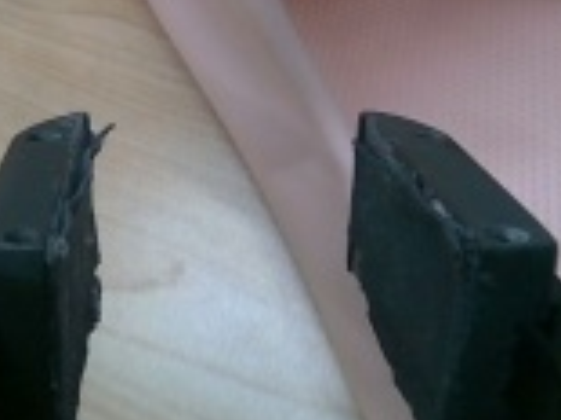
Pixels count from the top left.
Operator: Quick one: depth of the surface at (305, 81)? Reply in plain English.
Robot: Along the camera's viewing axis, the surface at (305, 81) is 13.4 cm out.
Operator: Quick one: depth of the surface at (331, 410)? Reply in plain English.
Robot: Along the camera's viewing axis, the surface at (331, 410) is 15.6 cm out.
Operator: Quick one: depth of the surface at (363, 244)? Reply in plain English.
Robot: Along the camera's viewing axis, the surface at (363, 244) is 10.1 cm out.
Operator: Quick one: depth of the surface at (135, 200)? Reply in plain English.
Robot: Along the camera's viewing axis, the surface at (135, 200) is 17.9 cm out.
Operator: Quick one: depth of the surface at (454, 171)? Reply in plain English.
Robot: Along the camera's viewing axis, the surface at (454, 171) is 8.8 cm out.
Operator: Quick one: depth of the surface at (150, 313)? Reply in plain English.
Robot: Along the camera's viewing axis, the surface at (150, 313) is 16.8 cm out.
